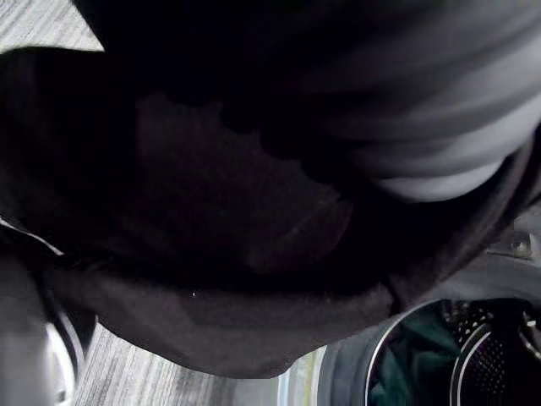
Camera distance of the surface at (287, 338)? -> Looks like 9.5 cm.
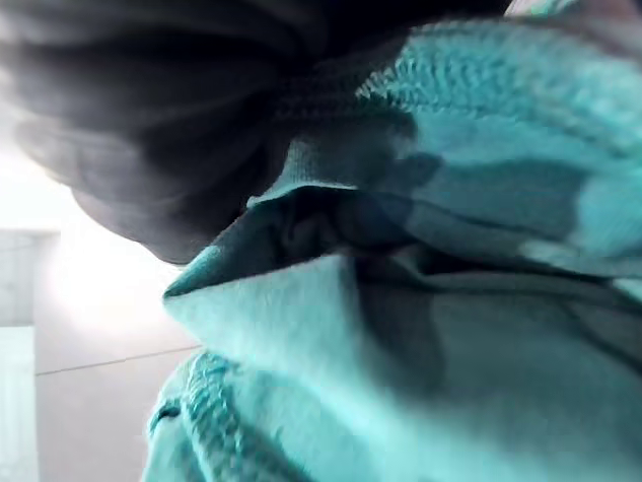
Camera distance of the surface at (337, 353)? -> Looks like 6.3 cm.
